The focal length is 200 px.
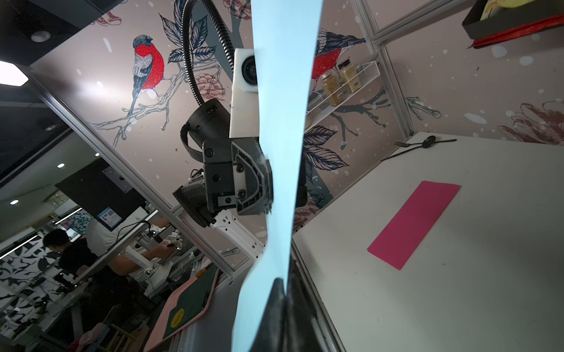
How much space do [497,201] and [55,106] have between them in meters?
1.220

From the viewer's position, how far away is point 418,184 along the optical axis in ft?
2.163

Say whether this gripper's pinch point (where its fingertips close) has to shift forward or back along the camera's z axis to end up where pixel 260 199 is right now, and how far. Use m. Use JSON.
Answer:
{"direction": "forward", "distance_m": 0.042}

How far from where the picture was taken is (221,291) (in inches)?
32.34

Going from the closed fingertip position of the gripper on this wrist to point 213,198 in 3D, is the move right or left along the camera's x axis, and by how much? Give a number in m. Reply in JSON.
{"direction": "left", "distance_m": 0.071}

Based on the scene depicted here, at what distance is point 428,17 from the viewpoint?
0.581 meters

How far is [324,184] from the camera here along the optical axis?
917 millimetres

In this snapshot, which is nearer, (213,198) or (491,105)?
(213,198)

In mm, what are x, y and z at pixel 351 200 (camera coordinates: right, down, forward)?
(271, 99, 789)

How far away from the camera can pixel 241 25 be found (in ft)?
2.235

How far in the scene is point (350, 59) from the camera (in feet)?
2.643

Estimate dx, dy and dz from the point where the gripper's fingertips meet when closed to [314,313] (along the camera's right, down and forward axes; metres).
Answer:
(0.081, 0.301, 0.441)

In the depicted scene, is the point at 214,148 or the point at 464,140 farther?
the point at 464,140

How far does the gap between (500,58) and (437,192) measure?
1.226ft

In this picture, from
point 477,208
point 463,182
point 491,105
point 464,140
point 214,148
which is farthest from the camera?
point 464,140

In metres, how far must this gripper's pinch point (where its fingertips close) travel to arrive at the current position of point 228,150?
0.119

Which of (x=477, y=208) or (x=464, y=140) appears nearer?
(x=477, y=208)

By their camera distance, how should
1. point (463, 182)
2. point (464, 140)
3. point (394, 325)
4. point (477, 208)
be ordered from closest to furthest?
point (394, 325) → point (477, 208) → point (463, 182) → point (464, 140)

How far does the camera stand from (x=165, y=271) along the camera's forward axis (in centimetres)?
125.7

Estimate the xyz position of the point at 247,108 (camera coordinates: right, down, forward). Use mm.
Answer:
(-33, -57, 184)

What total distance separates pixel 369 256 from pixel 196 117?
558 mm

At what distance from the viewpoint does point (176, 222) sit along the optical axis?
0.763 meters

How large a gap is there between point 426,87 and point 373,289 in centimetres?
71.1

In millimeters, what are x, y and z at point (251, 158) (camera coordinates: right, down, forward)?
(-23, -10, 140)

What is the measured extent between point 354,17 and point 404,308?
2.958 ft

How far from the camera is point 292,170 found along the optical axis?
7.7 centimetres

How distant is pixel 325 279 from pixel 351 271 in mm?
83
